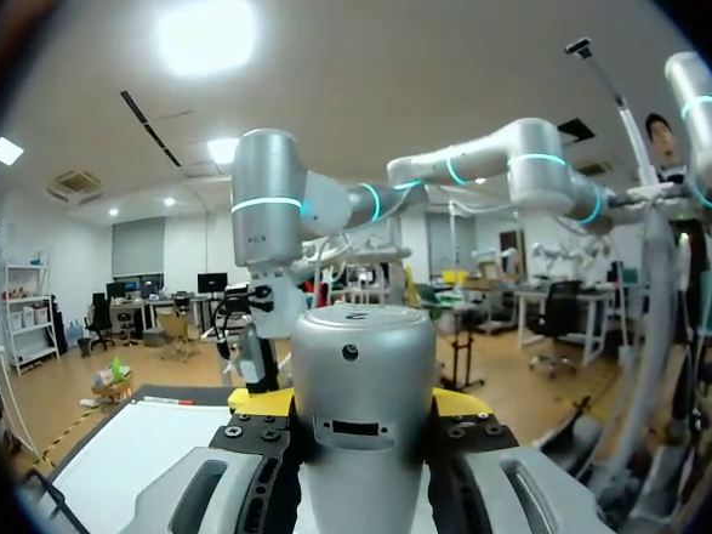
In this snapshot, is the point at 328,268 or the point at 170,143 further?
the point at 170,143

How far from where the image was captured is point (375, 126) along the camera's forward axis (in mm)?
2576

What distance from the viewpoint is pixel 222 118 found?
6.684 feet

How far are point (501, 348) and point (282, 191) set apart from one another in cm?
330.3

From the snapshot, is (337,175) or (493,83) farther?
(337,175)

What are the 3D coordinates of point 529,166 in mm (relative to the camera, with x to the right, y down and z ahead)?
(305, -185, 357)

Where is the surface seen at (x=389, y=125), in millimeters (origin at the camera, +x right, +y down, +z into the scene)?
(359, -1584, 2546)

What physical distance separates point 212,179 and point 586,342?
17.048ft

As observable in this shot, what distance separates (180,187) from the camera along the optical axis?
3246mm

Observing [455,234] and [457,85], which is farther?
[455,234]

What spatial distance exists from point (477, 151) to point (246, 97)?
2.266 meters

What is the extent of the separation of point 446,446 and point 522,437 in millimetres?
1680

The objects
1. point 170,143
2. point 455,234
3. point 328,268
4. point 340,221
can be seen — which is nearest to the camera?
point 340,221

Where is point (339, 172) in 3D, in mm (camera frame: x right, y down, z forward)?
(-275, -1478, 3850)

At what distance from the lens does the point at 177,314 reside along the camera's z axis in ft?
9.174

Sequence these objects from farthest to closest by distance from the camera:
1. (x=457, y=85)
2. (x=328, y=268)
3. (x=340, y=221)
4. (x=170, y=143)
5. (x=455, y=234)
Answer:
(x=455, y=234)
(x=170, y=143)
(x=457, y=85)
(x=328, y=268)
(x=340, y=221)

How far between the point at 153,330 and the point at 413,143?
16.498 feet

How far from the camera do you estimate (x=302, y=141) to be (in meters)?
2.812

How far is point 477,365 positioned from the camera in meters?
2.345

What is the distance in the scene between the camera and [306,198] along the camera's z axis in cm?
36.6

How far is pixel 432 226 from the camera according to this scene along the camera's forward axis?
15.235 feet

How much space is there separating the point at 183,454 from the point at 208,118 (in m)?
2.769

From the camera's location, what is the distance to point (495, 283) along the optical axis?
3642 mm
